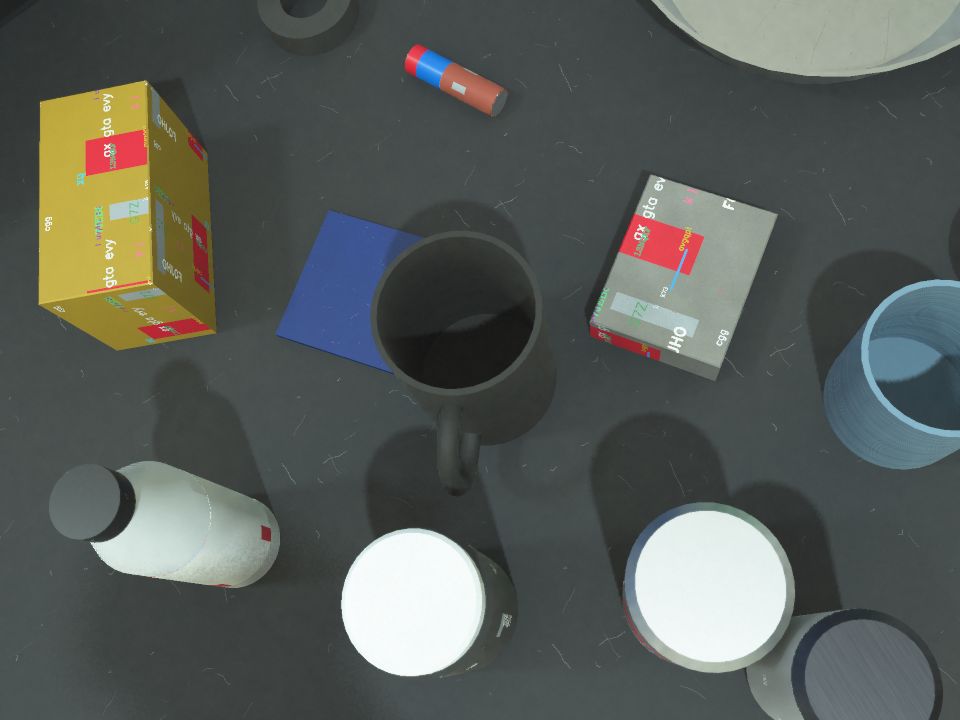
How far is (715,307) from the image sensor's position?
0.502 m

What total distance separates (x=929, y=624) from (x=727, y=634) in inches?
6.52

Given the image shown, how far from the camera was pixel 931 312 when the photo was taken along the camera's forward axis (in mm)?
468

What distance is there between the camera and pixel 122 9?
645 mm

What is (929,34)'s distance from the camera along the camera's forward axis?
55.6cm

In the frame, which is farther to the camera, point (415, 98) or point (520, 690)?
point (415, 98)

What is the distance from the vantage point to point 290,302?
562 mm

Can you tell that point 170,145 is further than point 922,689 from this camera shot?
Yes

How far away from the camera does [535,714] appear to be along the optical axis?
48.3 cm

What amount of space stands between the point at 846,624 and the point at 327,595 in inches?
10.78

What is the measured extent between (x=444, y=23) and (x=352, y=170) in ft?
0.377

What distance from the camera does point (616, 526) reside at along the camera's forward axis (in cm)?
50.4

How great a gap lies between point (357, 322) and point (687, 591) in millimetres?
261

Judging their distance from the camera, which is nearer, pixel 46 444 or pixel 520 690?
pixel 520 690

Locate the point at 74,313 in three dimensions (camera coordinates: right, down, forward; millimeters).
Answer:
(-218, -25, 511)

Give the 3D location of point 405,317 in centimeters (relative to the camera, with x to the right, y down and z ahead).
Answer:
(-3.8, -2.2, 48.3)

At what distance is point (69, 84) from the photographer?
633 mm
